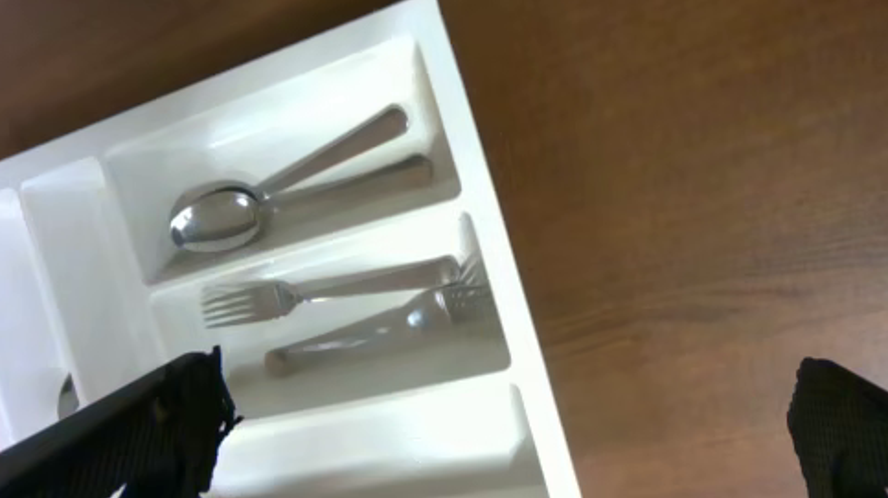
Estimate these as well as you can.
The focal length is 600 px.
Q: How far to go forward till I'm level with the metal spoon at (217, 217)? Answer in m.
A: Roughly 0.288 metres.
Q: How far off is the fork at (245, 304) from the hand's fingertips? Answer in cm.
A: The fork at (245, 304) is 38.4 centimetres away.
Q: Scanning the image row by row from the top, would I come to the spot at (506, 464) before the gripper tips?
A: No.
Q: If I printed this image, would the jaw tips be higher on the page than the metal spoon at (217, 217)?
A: No.
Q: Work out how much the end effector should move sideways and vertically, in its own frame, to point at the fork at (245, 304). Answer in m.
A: In the gripper frame, pointing the fingers straight at the fork at (245, 304) calls for a shift of 0.187 metres left and 0.195 metres down.
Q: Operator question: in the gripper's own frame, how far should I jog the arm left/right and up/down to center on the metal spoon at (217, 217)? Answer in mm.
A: It's 201 millimetres left and 132 millimetres down in the gripper's frame.
